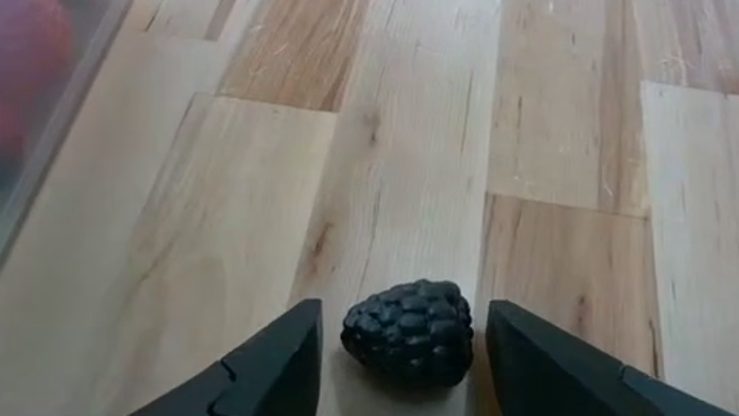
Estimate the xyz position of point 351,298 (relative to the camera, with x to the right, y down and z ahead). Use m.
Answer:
(-0.004, 0.022, 0.118)

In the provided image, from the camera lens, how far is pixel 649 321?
116 millimetres

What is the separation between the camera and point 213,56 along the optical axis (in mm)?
155

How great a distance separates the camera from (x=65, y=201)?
0.422 feet

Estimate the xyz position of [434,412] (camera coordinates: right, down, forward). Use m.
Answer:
(0.014, 0.044, 0.104)

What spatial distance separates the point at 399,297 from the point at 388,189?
3.7cm

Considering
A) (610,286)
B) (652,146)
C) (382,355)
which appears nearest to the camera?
(382,355)

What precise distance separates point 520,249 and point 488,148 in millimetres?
32

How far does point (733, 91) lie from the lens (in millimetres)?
153

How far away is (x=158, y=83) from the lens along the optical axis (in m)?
0.149

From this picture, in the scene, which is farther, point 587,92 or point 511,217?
point 587,92

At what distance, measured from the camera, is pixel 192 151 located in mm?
137

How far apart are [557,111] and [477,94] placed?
0.024 meters

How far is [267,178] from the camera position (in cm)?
13.4

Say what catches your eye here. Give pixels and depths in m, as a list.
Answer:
- small black bumpy berry (410, 335): 0.099 m

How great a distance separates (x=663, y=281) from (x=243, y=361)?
0.104 meters

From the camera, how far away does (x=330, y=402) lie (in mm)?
105

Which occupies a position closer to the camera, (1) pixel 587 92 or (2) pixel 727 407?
(2) pixel 727 407
